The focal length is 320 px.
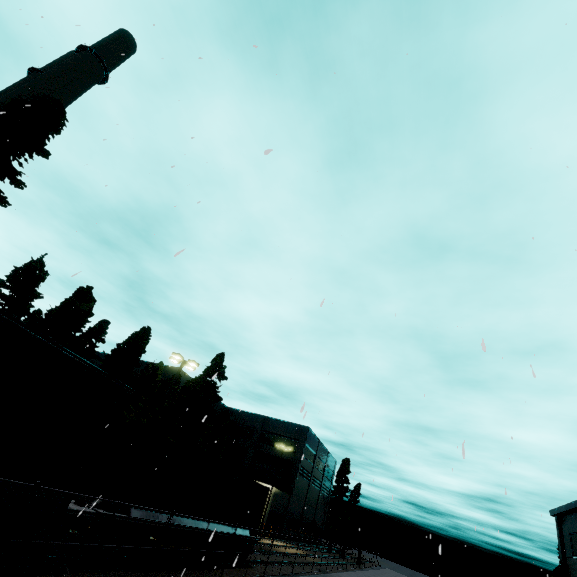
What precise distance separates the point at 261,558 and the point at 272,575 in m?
4.45

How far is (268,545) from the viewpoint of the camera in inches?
1164

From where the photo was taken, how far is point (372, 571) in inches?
1762

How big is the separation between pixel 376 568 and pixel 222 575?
59.0 metres

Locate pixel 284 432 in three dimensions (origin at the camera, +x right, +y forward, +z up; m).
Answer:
(-0.77, 51.46, -24.56)

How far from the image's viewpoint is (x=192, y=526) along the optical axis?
13.2 m

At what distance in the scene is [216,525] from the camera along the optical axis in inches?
587

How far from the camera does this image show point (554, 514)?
47595 mm

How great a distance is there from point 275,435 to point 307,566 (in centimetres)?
2592

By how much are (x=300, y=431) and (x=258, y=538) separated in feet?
111

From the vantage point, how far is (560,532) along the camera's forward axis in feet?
153

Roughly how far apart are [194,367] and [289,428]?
110 ft

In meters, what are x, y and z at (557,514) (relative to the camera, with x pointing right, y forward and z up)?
(39.74, 47.05, -34.29)

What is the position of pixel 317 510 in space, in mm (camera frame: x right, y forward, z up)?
(5221, 57025, -41788)

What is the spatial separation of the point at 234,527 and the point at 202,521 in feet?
10.9

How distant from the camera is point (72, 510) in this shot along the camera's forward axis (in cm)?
853

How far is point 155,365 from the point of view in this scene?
43135 mm

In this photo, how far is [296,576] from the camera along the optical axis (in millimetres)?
21361
